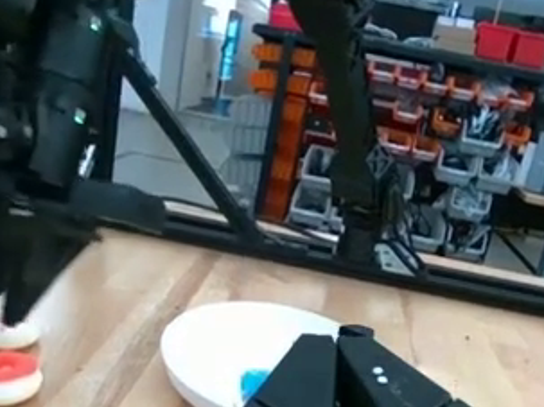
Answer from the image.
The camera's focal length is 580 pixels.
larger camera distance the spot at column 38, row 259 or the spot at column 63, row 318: The spot at column 63, row 318.
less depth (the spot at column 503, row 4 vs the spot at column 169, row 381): The spot at column 169, row 381.
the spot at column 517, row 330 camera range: 66.7 centimetres.
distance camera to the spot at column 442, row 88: 216.0 centimetres.
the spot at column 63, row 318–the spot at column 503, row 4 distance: 460.2 centimetres.
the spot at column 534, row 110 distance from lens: 215.8 centimetres.
